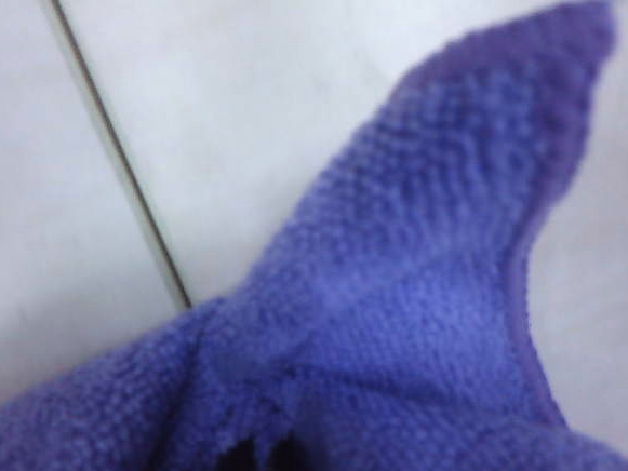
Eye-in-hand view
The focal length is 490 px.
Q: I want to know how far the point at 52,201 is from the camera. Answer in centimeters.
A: ~8.8 centimeters
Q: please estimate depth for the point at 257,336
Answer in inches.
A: ~3.5 inches
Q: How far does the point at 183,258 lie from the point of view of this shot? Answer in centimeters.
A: ~9.0 centimeters
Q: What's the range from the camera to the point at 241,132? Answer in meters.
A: ~0.088 meters
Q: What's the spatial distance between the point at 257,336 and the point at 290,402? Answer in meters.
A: ~0.014 meters
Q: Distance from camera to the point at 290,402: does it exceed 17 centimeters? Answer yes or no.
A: no
